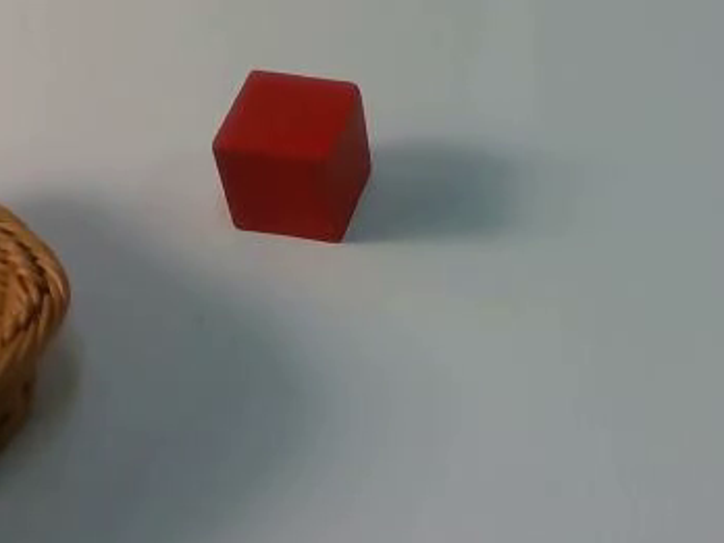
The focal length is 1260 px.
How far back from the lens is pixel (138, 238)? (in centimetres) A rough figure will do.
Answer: 55 cm.
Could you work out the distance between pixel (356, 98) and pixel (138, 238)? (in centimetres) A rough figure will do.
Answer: 11 cm.
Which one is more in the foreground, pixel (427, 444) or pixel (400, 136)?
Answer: Pixel (427, 444).
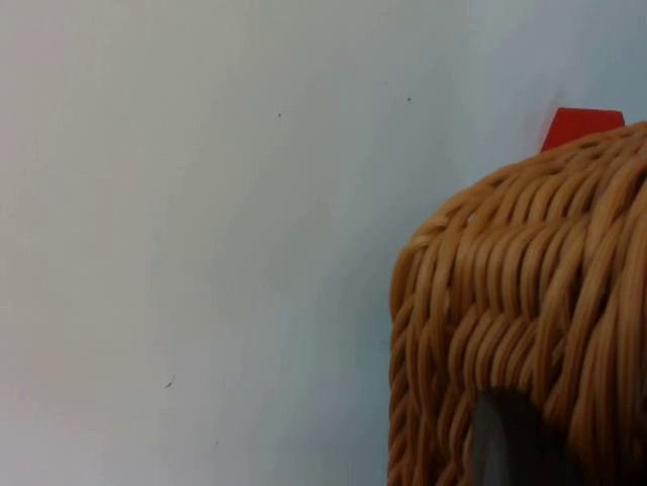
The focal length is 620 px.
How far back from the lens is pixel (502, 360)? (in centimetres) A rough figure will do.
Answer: 11 cm.
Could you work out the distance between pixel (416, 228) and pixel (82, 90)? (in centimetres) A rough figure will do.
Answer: 22 cm.
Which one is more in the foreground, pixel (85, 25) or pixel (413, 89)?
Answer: Pixel (85, 25).
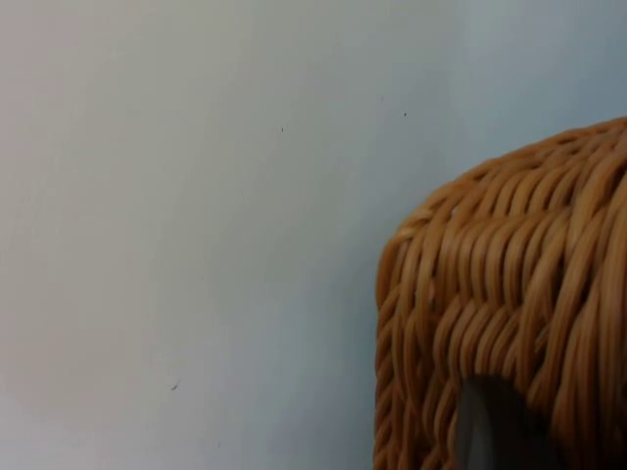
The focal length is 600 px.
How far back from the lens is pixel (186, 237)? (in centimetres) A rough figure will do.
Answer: 26 cm.
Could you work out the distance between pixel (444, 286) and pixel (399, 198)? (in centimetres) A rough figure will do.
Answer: 25 cm.
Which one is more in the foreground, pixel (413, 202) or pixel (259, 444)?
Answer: Pixel (259, 444).
